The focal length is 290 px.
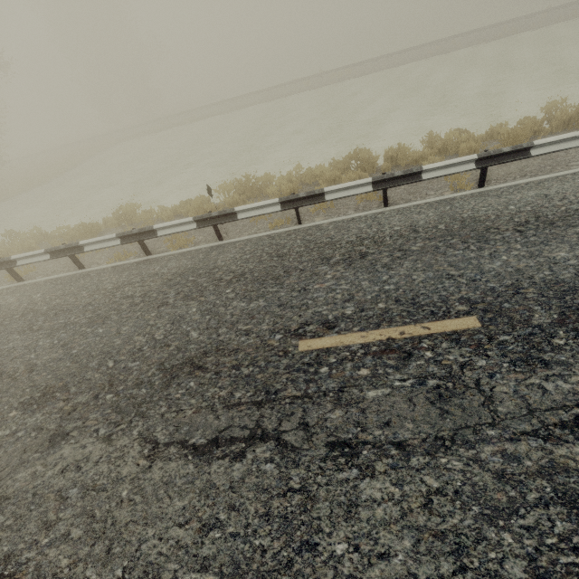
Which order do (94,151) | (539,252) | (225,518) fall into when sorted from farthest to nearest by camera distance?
(94,151)
(539,252)
(225,518)

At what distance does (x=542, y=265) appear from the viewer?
3.97 metres

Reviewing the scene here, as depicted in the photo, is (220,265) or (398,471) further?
(220,265)

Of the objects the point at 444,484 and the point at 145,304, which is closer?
the point at 444,484

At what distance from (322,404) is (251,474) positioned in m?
0.98

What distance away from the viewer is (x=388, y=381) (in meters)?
3.20

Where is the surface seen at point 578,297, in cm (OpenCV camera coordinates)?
(345, 9, 345)

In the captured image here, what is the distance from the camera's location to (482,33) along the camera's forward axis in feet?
89.7

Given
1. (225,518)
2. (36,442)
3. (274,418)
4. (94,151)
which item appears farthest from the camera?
(94,151)

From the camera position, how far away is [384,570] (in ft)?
7.00

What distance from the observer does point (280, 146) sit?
16172 mm

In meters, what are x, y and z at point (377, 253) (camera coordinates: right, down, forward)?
(1.55, -0.63, 5.07)

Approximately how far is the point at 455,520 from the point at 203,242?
7139 mm

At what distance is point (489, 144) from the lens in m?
8.27

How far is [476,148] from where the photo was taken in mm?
7527

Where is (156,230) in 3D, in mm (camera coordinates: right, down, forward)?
(-3149, -1398, 6832)

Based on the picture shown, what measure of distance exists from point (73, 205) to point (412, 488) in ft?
66.1

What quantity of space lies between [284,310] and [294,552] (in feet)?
9.15

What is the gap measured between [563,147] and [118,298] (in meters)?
9.20

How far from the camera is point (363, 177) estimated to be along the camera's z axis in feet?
26.8

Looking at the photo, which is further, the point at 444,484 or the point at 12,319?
the point at 12,319

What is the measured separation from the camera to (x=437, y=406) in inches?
114
